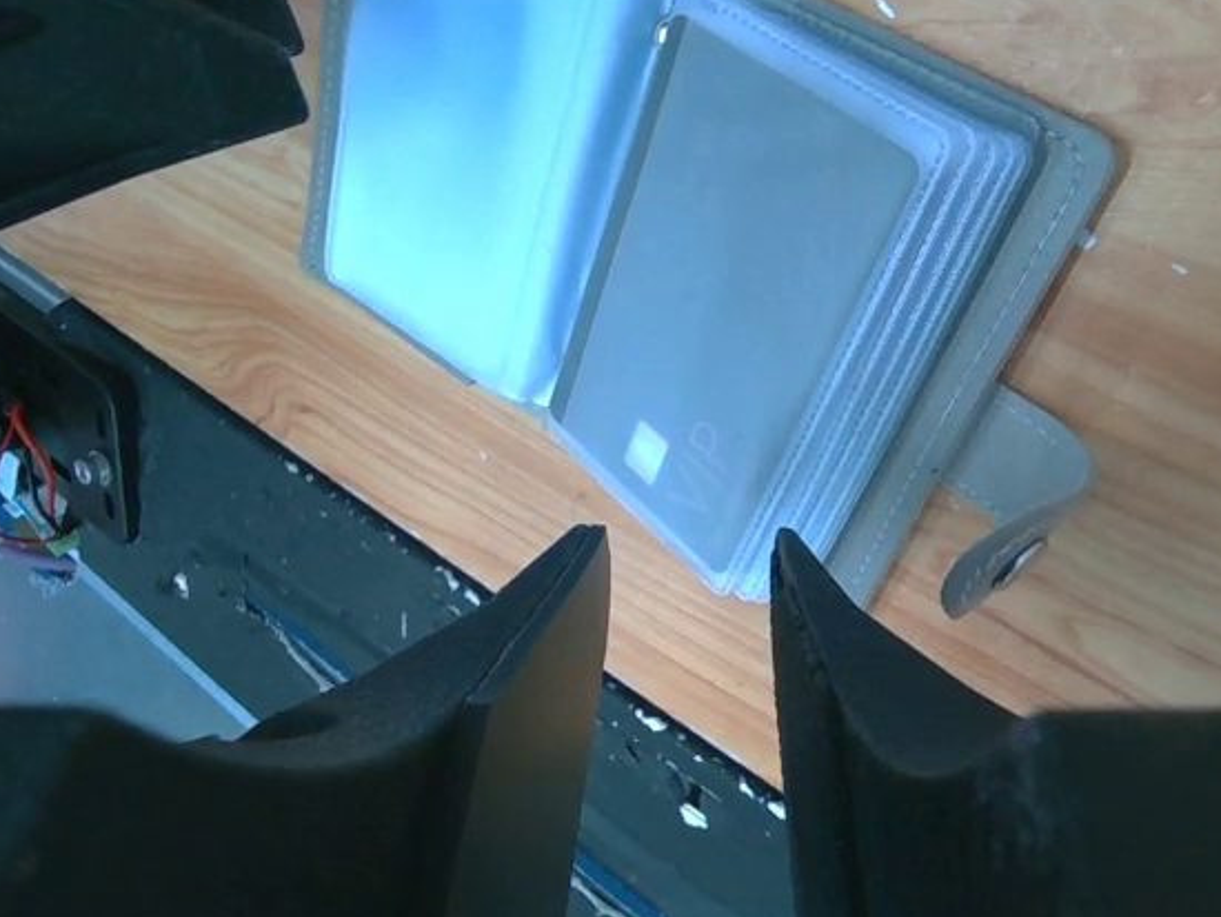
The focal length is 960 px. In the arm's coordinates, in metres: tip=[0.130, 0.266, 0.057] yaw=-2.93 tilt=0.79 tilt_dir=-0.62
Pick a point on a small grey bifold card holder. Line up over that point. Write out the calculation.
Small grey bifold card holder: pixel (698, 214)
Spot straight below the gripper: (771, 497)
Error right in the image ≈ -0.017 m
Error up in the image ≈ 0.049 m
Image right, in the arm's axes = (cos(yaw), sin(yaw)) = (cos(-2.93), sin(-2.93)) = (-0.978, -0.210)
Image up, in the arm's axes = (-sin(yaw), cos(yaw)) = (0.210, -0.978)
Move = error right × image right + error up × image up = -0.017 × (-0.978, -0.210) + 0.049 × (0.210, -0.978) = (0.027, -0.044) m
Target = tip + move = (0.130, 0.266) + (0.027, -0.044) = (0.157, 0.222) m
Length of the move = √(0.027² + (-0.044)²) = 0.052 m
Already lined up (within 0.02 m)? 0.052 ≥ 0.02, so no
